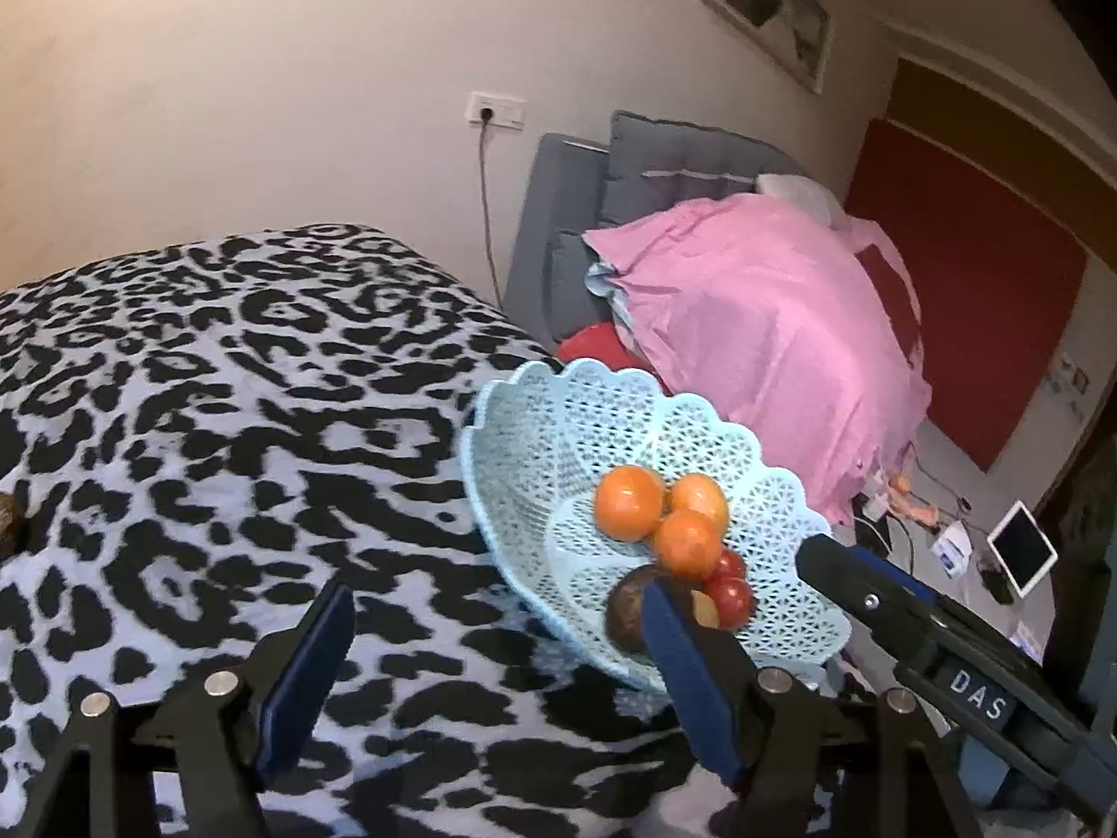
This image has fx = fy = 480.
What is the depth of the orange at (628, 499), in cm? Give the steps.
True span ≈ 4.0 cm
Edge pixels: (618, 539), (638, 466)
Span in pixels = √((638 - 618)² + (539 - 466)²) = 76 px
Depth = focal length × true span / span in pixels = 480 × 4.0 / 76 = 25.3 cm
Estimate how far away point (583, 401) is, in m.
0.288
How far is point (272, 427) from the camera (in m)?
0.255
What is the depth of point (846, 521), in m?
0.869
